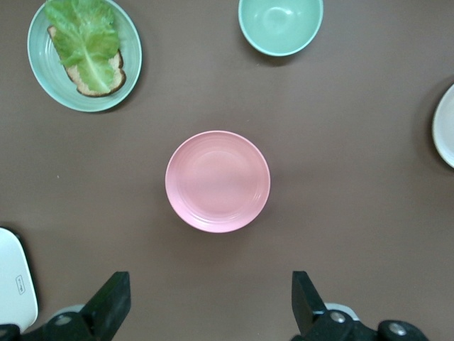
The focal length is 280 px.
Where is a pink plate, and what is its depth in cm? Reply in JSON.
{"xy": [218, 181], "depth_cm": 54.2}
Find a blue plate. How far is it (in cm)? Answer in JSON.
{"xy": [50, 72], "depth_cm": 50.5}
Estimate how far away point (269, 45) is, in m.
0.486
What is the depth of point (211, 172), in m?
0.539
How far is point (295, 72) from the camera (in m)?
0.504
